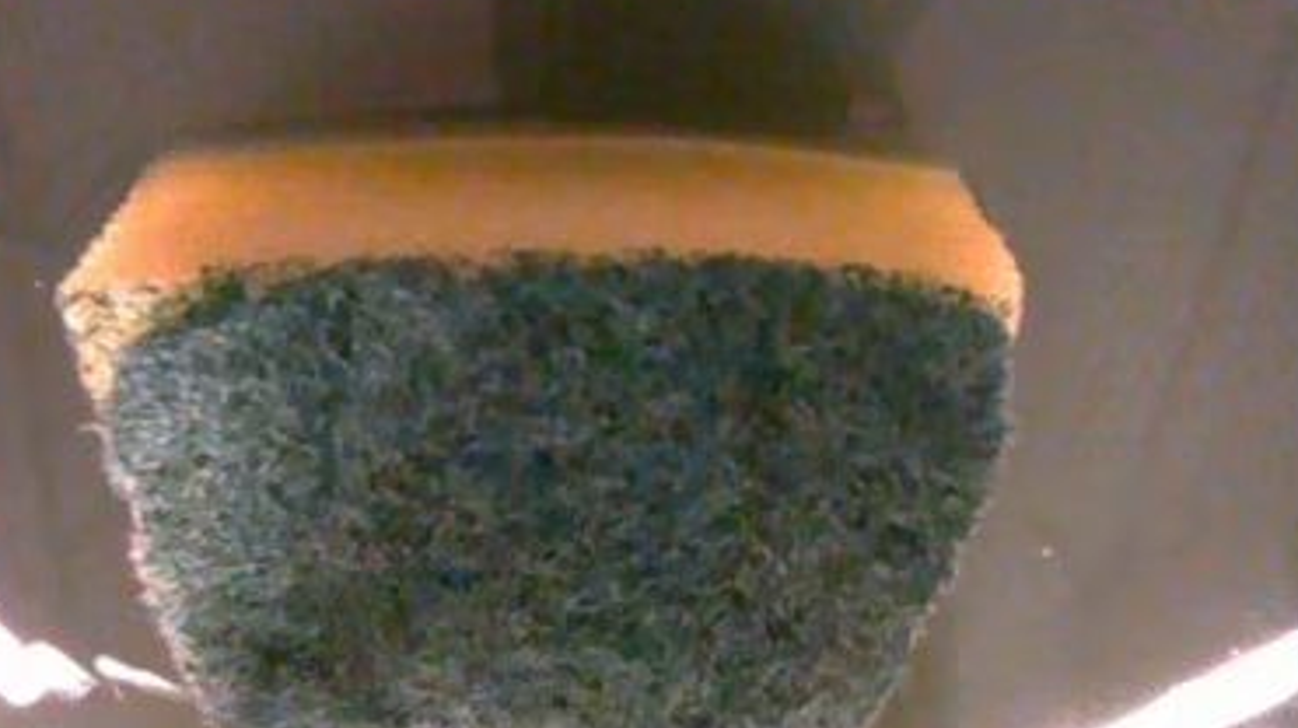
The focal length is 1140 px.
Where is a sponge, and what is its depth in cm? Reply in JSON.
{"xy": [547, 386], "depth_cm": 6.2}
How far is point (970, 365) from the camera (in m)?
0.062
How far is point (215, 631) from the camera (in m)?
0.071
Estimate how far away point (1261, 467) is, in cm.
9.0
